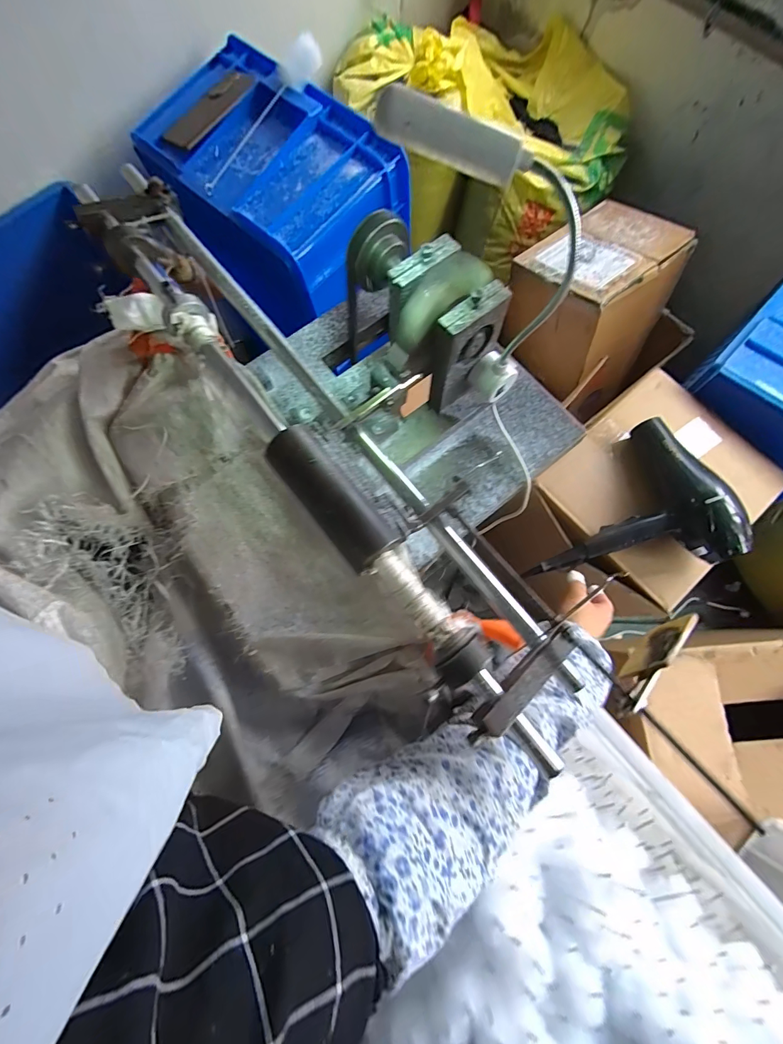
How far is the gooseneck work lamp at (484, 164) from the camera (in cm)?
30.5
